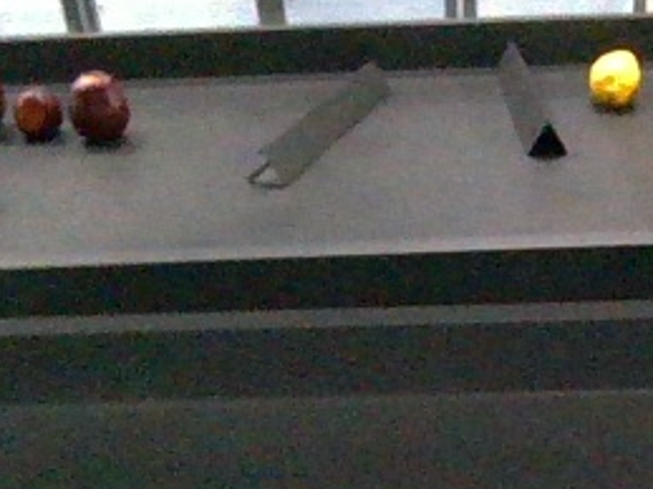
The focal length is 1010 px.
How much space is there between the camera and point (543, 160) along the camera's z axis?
3.971 ft

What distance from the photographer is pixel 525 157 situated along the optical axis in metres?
1.222

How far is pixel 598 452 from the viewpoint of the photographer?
0.736 meters

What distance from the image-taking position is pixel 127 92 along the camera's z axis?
5.003 feet

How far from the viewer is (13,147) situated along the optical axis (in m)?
1.348

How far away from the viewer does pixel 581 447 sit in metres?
0.744

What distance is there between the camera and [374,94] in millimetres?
1418

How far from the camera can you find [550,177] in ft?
3.811

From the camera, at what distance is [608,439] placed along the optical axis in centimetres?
75.0
